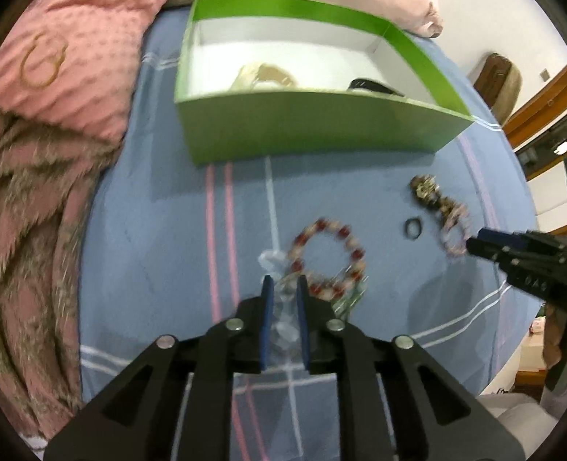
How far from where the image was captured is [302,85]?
0.662 feet

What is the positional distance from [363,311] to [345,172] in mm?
116

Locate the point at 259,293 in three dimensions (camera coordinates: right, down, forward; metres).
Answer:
(-0.016, 0.042, 0.148)

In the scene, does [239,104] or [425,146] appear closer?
[239,104]

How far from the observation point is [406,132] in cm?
16.9

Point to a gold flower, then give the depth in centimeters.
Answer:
(426,190), 18.1 centimeters

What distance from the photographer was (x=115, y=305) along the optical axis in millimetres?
123

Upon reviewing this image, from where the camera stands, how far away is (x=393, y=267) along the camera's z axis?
0.171m

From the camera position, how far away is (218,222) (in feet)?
0.506

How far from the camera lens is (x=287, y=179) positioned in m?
0.173

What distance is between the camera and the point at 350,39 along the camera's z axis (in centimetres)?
23.0

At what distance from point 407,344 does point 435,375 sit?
0.68 inches

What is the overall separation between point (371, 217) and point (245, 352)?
149mm

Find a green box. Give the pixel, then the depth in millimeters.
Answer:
(313,128), 147 millimeters

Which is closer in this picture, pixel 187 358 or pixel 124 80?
pixel 187 358

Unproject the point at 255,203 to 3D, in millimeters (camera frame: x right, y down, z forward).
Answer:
(-20, -20, 163)

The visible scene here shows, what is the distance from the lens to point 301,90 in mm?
108

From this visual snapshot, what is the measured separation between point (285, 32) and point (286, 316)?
327 millimetres

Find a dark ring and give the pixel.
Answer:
(413, 228)

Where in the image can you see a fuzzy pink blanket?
(33, 230)

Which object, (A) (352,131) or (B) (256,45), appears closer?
(A) (352,131)

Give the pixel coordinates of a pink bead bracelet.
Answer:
(454, 230)

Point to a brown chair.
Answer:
[497, 81]
